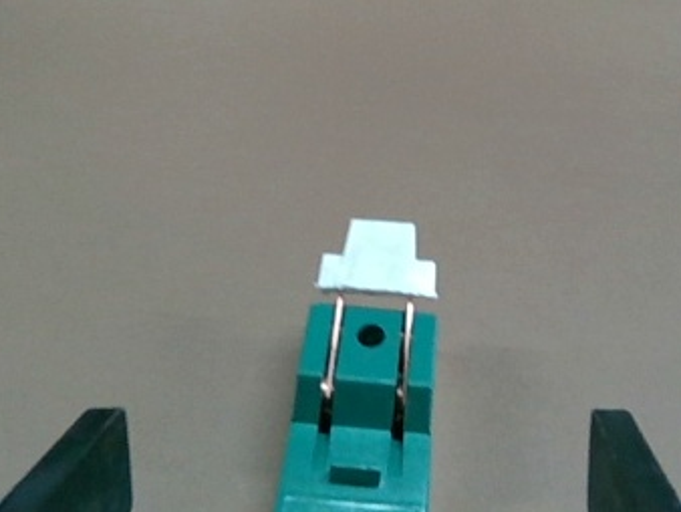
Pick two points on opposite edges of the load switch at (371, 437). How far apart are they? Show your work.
True size ≈ 4.2 cm
Edge pixels: (291, 427), (430, 446)
Apparent size = √((430 - 291)² + (446 - 427)²) = 140 px
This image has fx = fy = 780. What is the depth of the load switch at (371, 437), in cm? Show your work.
Distance = focal length · true size / apparent size = 780 · 4.2 / 140 = 23.4 cm
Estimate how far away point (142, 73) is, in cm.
40.4
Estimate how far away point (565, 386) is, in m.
0.288
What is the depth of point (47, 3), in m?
0.443
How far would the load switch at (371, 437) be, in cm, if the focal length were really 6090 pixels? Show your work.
Distance = focal length · true size / apparent size = 6090 · 4.2 / 140 = 182.7 cm
